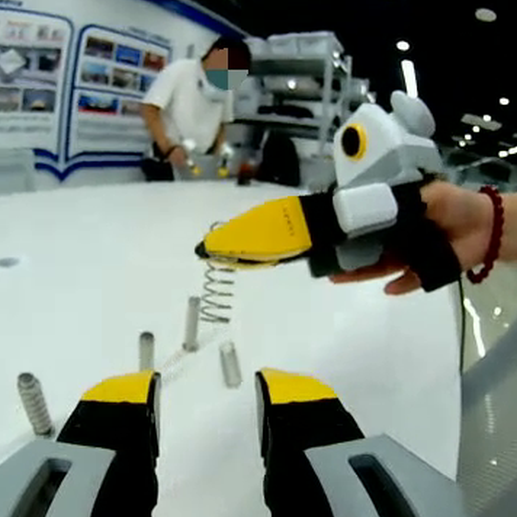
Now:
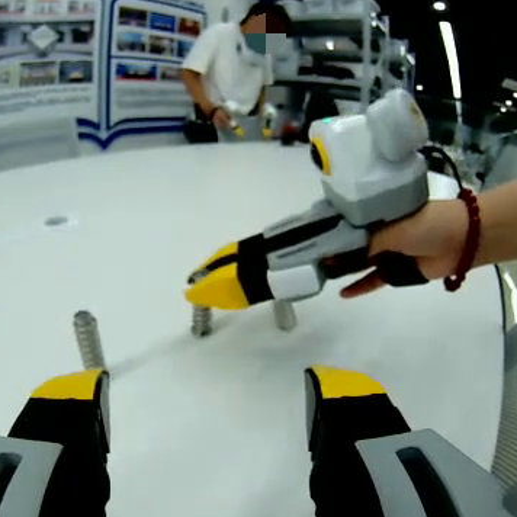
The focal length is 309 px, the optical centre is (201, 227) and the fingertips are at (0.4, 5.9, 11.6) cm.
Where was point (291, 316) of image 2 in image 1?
[235, 375]
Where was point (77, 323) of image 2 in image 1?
[21, 384]
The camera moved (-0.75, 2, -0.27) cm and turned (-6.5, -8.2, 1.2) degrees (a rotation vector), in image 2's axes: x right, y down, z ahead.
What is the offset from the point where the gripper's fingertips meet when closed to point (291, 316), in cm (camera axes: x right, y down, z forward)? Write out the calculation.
Same point in image 1: (235, 375)
Lens distortion: too large to triangulate
Depth ≈ 25.8 cm
Right of the camera ≈ 8.0 cm
Down from the camera ≈ 8.0 cm
From the fingertips = (right, down, depth) − fingertips = (8.0, 8.0, 25.8) − (0.4, 5.9, 11.6) = (7.6, 2.1, 14.2) cm
Between the fingers? no
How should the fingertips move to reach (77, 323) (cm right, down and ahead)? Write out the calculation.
Same point in image 1: (21, 384)
Lens distortion: too large to triangulate
Depth ≈ 17.0 cm
Right of the camera ≈ -7.5 cm
Down from the camera ≈ 5.8 cm
From the fingertips = (right, down, depth) − fingertips = (-7.5, 5.8, 17.0) − (0.4, 5.9, 11.6) = (-7.9, -0.1, 5.4) cm
Between the fingers? no
